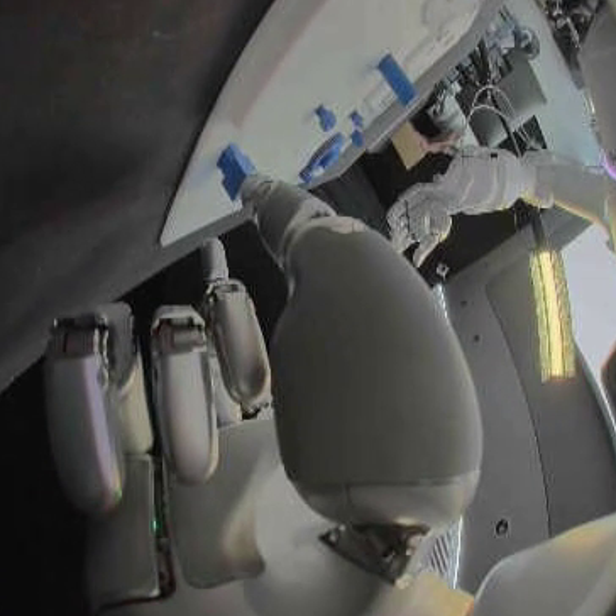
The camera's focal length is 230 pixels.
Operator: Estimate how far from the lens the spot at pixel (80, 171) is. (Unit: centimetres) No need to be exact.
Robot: 5 centimeters
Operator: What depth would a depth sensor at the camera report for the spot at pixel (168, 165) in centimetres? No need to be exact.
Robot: 10 centimeters
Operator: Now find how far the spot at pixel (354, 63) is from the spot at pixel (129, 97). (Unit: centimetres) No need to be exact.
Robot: 14 centimeters
